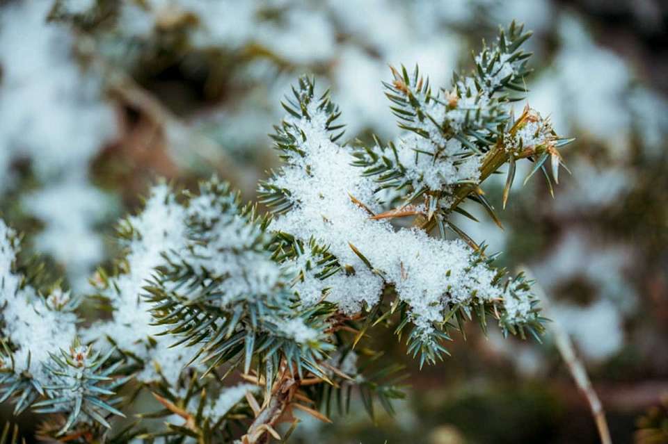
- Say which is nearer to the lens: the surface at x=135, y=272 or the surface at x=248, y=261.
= surface at x=248, y=261
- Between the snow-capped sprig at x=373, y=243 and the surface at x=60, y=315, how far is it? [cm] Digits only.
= 8.3
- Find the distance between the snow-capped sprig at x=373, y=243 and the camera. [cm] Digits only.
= 18.8
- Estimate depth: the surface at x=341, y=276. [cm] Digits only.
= 18.9
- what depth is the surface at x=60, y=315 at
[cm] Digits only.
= 20.6
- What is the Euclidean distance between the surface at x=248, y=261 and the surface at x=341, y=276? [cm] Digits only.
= 2.7
